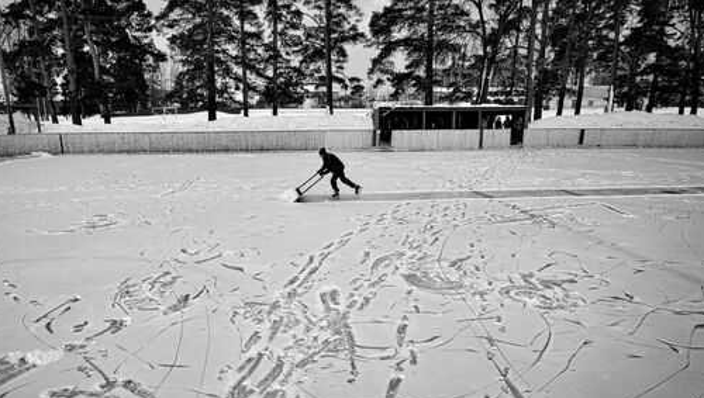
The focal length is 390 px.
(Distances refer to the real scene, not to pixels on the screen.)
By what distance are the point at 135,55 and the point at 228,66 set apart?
7603mm

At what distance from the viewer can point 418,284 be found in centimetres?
510

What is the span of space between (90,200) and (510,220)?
910cm

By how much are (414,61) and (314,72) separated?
670 centimetres

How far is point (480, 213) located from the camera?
328 inches

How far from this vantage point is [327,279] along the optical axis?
201 inches

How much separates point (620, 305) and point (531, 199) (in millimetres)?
5014

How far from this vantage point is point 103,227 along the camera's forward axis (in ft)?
22.1

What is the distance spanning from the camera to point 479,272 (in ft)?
18.2

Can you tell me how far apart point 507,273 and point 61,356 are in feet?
17.0

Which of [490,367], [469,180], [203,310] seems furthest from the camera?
[469,180]

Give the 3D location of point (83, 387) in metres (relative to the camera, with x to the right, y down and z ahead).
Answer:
(-2.17, 1.51, 2.97)

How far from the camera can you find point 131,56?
2488 centimetres

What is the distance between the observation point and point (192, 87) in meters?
24.7

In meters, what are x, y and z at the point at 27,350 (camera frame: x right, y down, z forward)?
(-3.01, 1.40, 3.34)

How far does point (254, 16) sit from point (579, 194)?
20320 millimetres

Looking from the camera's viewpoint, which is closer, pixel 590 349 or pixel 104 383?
pixel 104 383

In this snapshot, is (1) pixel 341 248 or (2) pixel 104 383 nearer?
(2) pixel 104 383

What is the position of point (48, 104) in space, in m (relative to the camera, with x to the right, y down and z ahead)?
(-25.53, -7.90, 29.63)

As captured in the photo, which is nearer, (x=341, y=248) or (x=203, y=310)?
(x=203, y=310)

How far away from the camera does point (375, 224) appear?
738 centimetres

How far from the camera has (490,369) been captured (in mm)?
3563

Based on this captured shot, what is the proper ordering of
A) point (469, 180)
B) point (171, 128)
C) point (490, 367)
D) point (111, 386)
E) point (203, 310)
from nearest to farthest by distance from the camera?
point (111, 386), point (490, 367), point (203, 310), point (469, 180), point (171, 128)
